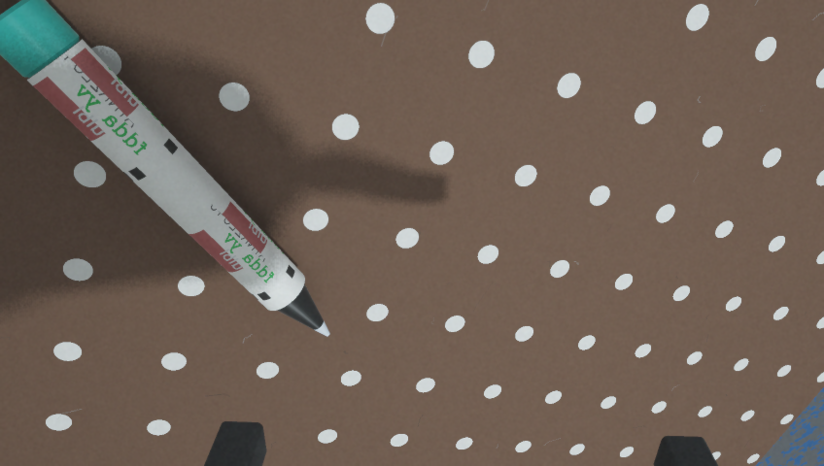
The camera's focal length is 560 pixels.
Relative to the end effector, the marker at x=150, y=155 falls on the left.
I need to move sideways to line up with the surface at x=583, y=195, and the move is 6 centimeters to the right.
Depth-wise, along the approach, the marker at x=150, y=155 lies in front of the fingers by 7 centimeters.
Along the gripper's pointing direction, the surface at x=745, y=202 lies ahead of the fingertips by 15 centimeters.
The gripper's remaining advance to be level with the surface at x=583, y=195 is 13 centimeters.
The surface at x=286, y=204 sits 11 centimeters from the gripper's fingertips.
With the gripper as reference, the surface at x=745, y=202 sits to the right.
